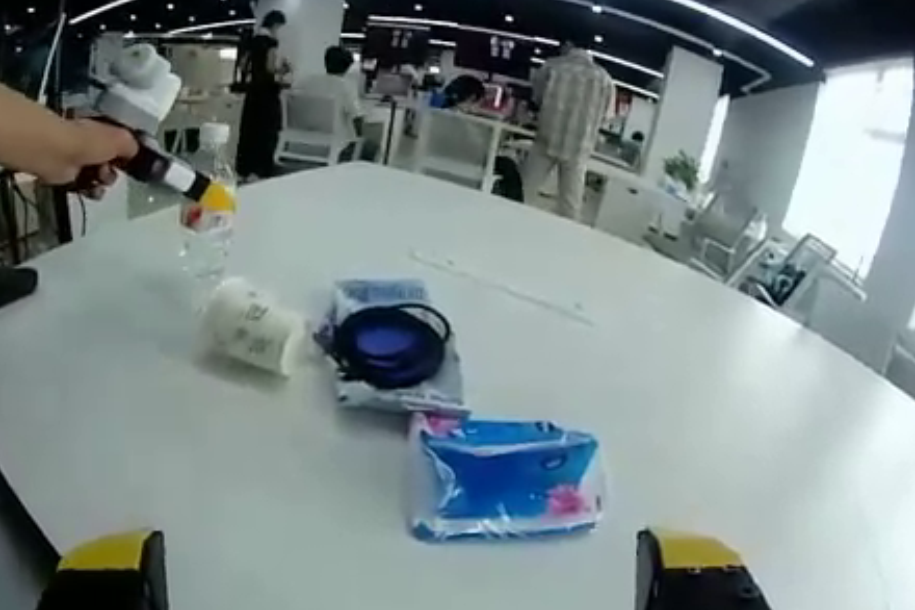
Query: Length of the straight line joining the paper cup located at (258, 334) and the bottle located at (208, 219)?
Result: approx. 16.4 centimeters
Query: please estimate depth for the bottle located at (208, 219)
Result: approx. 40.9 centimeters
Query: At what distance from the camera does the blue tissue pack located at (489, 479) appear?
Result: approx. 26.8 centimeters
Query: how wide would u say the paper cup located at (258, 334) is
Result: approx. 5.7 centimeters
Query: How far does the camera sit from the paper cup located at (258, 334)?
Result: approx. 33.7 centimeters
